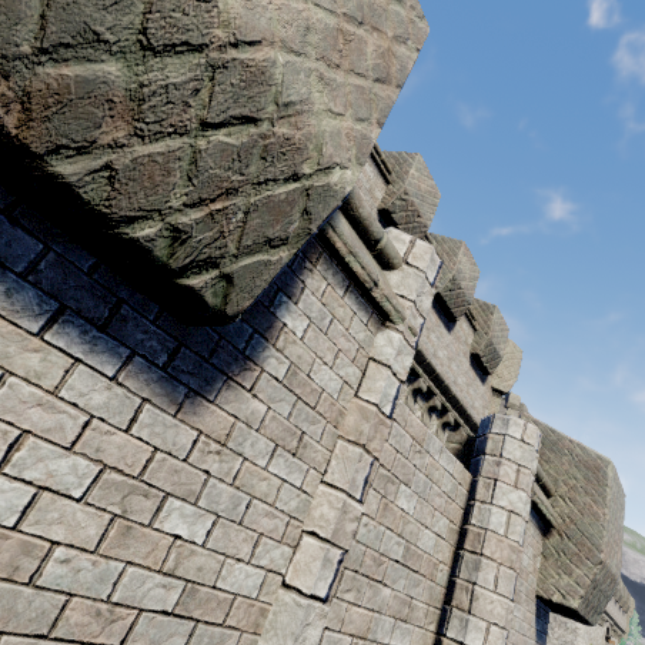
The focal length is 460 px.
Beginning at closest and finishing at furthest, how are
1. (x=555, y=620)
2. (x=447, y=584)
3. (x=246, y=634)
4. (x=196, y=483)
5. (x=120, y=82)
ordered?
(x=120, y=82) < (x=196, y=483) < (x=246, y=634) < (x=447, y=584) < (x=555, y=620)

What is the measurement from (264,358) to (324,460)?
69 cm

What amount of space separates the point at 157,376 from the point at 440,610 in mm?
4031

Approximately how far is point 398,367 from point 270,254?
1.43m

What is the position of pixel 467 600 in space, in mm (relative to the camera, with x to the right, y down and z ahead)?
(1344, 2544, 4193)

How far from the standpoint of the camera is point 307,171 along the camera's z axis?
5.23ft

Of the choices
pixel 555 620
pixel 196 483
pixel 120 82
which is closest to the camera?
pixel 120 82

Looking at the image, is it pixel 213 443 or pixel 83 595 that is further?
pixel 213 443

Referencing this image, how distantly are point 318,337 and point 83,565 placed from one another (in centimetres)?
132

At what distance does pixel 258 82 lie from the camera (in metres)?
1.41

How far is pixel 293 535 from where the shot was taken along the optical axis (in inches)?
88.0

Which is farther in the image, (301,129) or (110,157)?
(301,129)

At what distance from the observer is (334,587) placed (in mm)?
2314

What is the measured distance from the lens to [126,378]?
64.1 inches

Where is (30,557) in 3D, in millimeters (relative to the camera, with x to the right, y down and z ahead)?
(-853, 689, 1426)

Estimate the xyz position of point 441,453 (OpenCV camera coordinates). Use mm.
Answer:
(1160, 1251, 4367)

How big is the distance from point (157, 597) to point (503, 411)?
182 ft

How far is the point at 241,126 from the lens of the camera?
142 centimetres

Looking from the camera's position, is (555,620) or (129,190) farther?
(555,620)

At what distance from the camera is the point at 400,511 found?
3.80 meters

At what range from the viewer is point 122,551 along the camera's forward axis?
1.63 metres

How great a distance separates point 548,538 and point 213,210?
596 cm

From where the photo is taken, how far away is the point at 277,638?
6.86 ft
